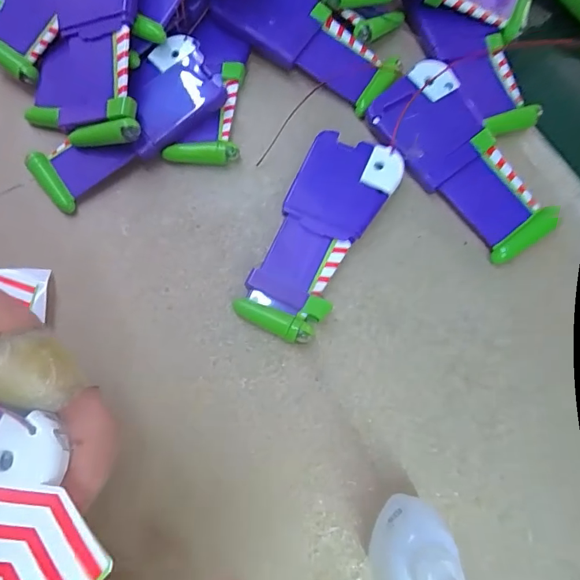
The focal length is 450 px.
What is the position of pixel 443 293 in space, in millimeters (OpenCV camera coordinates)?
(83, 2, 240)

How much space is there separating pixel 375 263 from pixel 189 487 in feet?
0.484

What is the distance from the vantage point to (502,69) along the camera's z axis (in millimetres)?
273

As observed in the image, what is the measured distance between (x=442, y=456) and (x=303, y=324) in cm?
9.2

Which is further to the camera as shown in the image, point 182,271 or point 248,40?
point 248,40

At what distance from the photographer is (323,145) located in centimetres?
25.4

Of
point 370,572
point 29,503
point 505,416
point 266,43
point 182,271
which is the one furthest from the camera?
point 266,43

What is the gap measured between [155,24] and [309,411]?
8.95 inches

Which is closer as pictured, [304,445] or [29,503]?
[29,503]

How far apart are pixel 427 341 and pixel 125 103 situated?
209 mm

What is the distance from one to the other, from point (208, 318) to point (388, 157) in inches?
5.23

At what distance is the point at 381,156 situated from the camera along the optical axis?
248mm

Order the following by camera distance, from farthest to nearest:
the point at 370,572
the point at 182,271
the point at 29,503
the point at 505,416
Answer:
the point at 182,271 → the point at 505,416 → the point at 370,572 → the point at 29,503

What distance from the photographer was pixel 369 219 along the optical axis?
0.244 meters

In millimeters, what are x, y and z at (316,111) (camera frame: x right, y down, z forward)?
(15, -105, 261)

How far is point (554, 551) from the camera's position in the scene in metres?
0.200

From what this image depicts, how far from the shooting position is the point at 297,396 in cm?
22.3

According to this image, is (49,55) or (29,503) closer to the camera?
(29,503)

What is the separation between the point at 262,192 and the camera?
0.259m

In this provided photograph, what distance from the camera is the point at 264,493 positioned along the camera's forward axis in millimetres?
210

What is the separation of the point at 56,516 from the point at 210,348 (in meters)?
0.120

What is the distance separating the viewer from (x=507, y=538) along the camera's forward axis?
20.2 cm

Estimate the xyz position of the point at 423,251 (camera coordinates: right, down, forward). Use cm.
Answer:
(7.4, -2.2, 24.6)
